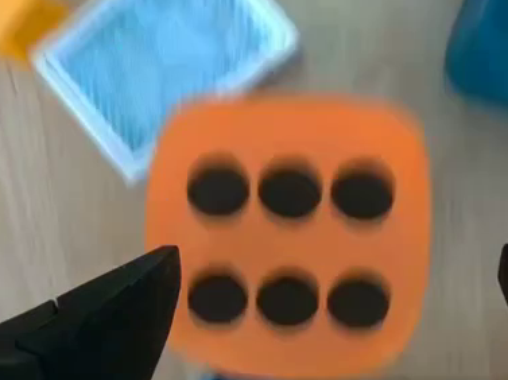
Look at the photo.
the orange spotted die at [290, 206] axial distance ahead of gripper	1.0 cm
the orange spotted die at [290, 206] vert. offset from the gripper's centerline, wrist cam	1.0 cm up
TCP lateral offset to the orange spotted die at [290, 206]	1.2 cm to the left
